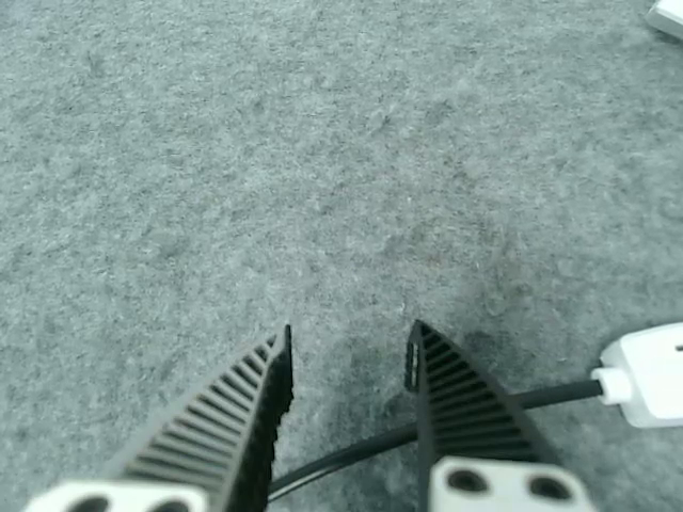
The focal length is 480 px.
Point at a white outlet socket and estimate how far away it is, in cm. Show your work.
Position in the image: (651, 373)
Endpoints: (636, 332), (636, 427)
Apparent span = 427 - 332 = 95 px
True span ≈ 3.0 cm
Depth = focal length * true span / apparent span = 480 * 3.0 / 95 = 15.2 cm
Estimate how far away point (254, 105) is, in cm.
26.0
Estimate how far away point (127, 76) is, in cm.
28.0
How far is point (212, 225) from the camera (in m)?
0.221
